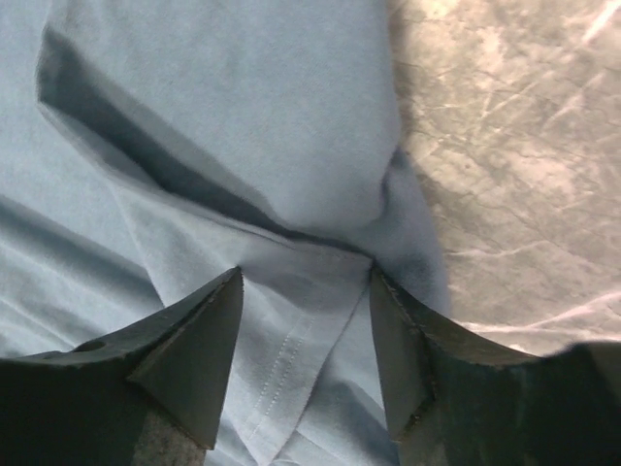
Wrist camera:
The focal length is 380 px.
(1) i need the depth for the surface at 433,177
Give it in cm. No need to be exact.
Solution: Approximately 12 cm
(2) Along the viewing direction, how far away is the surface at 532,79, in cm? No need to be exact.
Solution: Approximately 10 cm
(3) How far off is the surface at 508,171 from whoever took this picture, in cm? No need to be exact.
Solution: Approximately 12 cm
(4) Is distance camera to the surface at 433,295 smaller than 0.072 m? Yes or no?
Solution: No
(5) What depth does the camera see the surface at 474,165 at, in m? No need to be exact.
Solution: Approximately 0.12 m
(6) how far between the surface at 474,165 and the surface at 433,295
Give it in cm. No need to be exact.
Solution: Approximately 5 cm
